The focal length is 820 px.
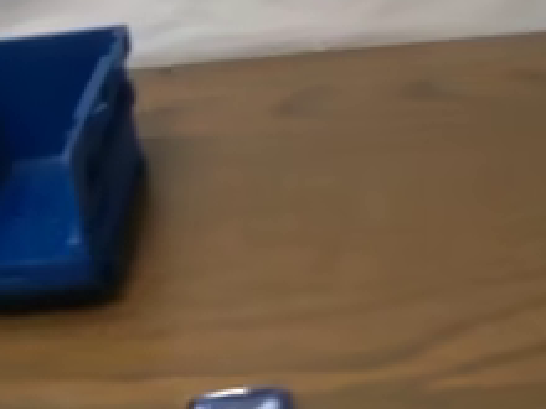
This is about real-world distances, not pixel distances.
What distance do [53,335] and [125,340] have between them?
0.116 ft

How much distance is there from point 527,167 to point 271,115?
174 mm

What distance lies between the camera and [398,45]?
0.61 m

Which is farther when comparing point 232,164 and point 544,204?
point 232,164

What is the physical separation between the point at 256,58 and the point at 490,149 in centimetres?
21.8

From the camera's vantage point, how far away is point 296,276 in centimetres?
39.8

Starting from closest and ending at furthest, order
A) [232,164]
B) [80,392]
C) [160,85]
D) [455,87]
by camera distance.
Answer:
[80,392]
[232,164]
[455,87]
[160,85]

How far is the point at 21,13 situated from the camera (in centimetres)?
59.9

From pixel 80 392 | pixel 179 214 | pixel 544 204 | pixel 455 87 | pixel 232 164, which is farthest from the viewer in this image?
pixel 455 87

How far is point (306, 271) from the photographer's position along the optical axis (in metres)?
0.40

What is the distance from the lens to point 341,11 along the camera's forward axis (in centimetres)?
59.8

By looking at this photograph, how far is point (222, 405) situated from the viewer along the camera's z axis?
0.983ft

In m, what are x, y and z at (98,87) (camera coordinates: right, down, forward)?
(-0.085, -0.057, 0.400)

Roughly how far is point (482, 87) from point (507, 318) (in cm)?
23.0

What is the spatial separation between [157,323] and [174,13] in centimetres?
29.5

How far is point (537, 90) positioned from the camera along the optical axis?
53.3cm

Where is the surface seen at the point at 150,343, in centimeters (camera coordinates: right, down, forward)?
(-5.4, 6.1, 36.9)

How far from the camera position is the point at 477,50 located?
1.943ft

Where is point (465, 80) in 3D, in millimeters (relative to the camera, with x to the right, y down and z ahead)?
(134, -86, 555)

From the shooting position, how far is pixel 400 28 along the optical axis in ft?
1.99

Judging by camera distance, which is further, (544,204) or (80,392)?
(544,204)

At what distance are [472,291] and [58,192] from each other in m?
0.25

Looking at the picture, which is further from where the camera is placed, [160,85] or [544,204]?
[160,85]
